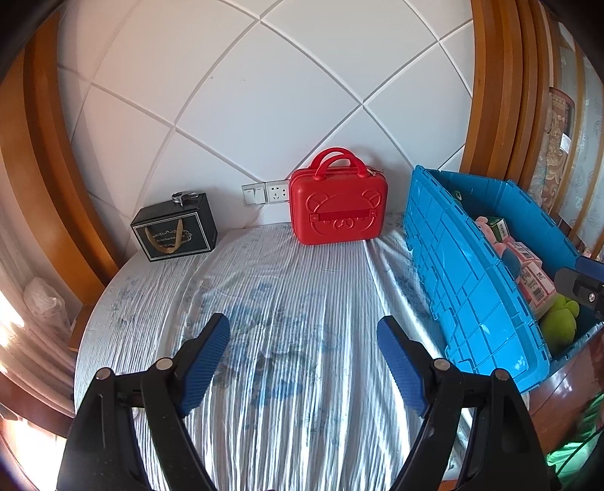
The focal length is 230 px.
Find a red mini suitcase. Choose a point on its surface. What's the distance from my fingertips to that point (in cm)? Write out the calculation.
Where the fingertips would meet: at (301, 316), depth ≈ 13.1 cm
Red mini suitcase: at (334, 203), depth ≈ 64.9 cm
Forward = object depth − fingertip depth = 64.9 − 13.1 = 51.8 cm
Right of the fingertips ≈ 9.5 cm
Down from the fingertips ≈ -18.3 cm
Total distance = √(forward² + right² + down²) = √(51.8² + 9.5² + (-18.3)²) = 55.8 cm
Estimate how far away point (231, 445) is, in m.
0.339
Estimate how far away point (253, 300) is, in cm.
61.8
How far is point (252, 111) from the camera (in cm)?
58.3
